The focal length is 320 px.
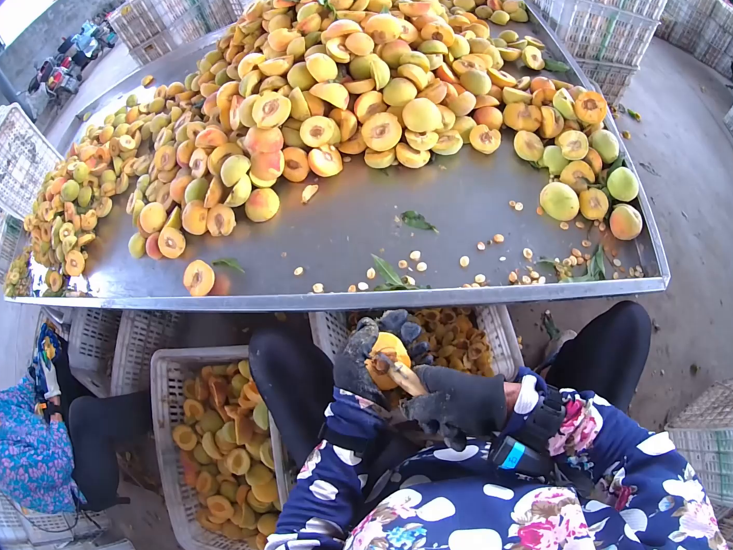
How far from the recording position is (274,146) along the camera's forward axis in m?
0.502

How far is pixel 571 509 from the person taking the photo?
0.563 feet

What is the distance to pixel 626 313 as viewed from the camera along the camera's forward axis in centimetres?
35.3

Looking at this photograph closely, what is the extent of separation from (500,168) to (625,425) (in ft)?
1.524

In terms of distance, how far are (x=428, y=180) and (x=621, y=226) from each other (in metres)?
0.348

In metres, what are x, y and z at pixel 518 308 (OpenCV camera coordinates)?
(0.411, 0.091, 0.795)

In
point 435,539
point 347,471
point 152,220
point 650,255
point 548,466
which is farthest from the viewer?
point 152,220

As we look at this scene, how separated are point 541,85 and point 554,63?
182mm

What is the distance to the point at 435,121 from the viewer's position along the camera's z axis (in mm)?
497

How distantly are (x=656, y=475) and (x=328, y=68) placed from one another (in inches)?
27.74

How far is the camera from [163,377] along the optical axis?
638 millimetres

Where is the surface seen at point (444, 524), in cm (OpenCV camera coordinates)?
(6.1, 22.3, 21.4)

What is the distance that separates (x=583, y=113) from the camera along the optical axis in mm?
445

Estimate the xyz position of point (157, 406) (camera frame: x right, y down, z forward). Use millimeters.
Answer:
(-505, 303, 589)

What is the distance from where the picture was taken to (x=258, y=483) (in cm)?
53.8

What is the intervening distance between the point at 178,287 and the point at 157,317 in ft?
1.439

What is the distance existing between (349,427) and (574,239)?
0.446 metres

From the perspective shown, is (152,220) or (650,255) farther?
(152,220)

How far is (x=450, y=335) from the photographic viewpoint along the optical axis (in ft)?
2.293

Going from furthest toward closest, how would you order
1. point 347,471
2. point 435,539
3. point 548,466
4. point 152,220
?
point 152,220 → point 347,471 → point 548,466 → point 435,539

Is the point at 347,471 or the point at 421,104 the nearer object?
the point at 347,471

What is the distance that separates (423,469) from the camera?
1.130 ft

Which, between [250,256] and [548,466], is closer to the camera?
[548,466]
